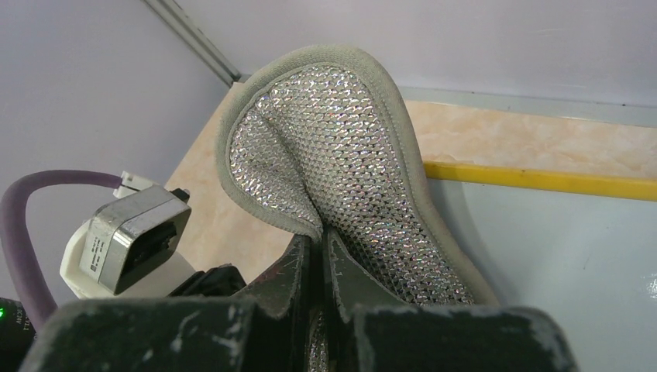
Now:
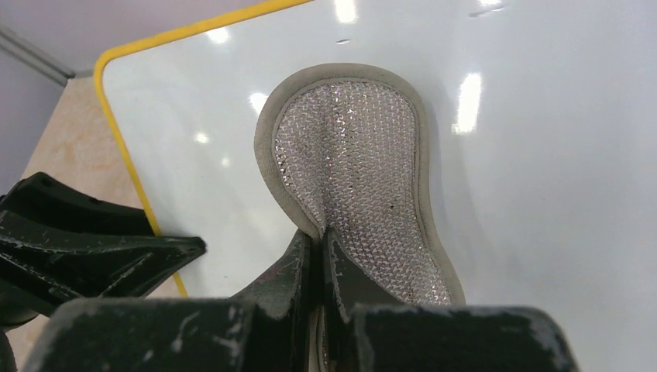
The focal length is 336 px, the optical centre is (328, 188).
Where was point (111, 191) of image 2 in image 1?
[249, 222]
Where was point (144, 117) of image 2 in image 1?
hidden
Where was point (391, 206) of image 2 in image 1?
moved
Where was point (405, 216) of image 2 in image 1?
moved
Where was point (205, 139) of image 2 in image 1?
hidden
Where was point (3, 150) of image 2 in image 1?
[166, 141]
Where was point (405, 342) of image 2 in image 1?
on the gripper
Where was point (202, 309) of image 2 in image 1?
on the gripper
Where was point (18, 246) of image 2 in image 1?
out of view
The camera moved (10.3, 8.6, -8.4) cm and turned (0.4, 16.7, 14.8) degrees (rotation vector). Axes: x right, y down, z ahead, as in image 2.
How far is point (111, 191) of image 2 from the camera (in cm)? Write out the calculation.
In image 1: (249, 222)
Lens distortion: small
Without the rotation = (249, 222) rotated by (-0.4, -16.7, -14.8) degrees = (149, 263)
Shift in y = 263 - 191 = 72 px
Pixels from centre = 263 - 188 = 75 px
Depth = (focal length * move down - pixels from centre * move ahead) / shift = (336 * 8.6 - 75 * (-8.4)) / 72 = (2889.6 - (-630)) / 72 = 3519.6 / 72 = 48.9 cm
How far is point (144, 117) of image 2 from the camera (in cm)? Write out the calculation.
In image 1: hidden, so can't triangulate
Depth ≈ 22.4 cm
